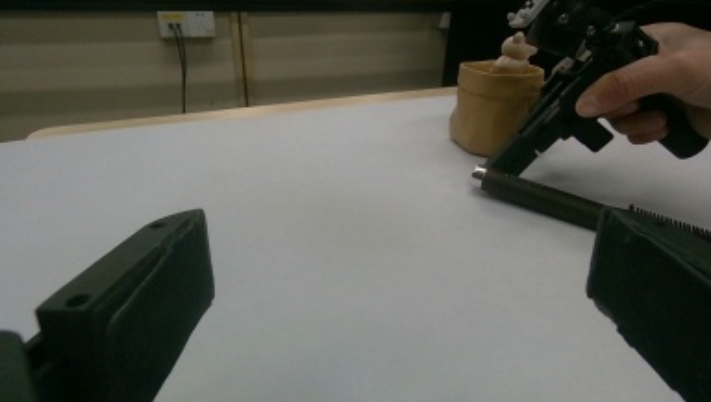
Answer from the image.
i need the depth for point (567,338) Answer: Approximately 196 millimetres
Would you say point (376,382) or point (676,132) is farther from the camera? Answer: Point (676,132)
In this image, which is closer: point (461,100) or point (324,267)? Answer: Point (324,267)
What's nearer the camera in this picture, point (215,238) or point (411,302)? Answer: Point (411,302)
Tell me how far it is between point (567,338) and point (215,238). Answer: Approximately 207 millimetres
